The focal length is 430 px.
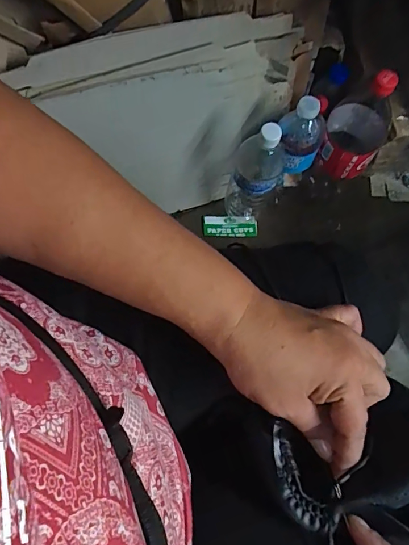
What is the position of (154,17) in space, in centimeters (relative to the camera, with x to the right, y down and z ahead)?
(-6.9, -35.0, 59.0)

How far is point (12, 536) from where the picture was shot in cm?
11.8

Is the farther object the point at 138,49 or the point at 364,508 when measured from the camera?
the point at 138,49

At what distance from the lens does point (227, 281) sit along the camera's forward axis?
0.832ft

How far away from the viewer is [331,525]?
10.55 inches

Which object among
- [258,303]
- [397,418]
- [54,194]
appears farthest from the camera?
[397,418]

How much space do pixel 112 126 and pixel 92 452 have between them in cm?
57.5

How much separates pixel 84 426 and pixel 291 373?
117 millimetres

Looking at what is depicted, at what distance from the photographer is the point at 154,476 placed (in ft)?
0.784

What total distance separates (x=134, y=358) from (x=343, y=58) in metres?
0.646

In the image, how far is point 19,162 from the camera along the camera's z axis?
0.738 feet

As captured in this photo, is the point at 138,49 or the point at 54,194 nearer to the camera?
the point at 54,194

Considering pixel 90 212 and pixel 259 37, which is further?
pixel 259 37

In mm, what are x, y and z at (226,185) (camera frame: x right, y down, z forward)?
(43, -168, 828)

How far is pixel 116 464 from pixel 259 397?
0.315 feet

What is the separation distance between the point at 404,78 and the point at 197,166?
35.7cm

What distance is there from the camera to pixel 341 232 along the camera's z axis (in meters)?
0.854

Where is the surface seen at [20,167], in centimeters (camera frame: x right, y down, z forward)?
(-9.7, -5.5, 22.6)

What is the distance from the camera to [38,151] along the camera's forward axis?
0.226 meters

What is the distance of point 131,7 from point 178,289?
478 mm

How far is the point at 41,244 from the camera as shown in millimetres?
240

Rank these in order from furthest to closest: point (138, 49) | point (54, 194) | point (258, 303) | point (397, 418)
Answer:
point (138, 49) > point (397, 418) > point (258, 303) > point (54, 194)

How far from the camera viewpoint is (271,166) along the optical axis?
68.5 cm
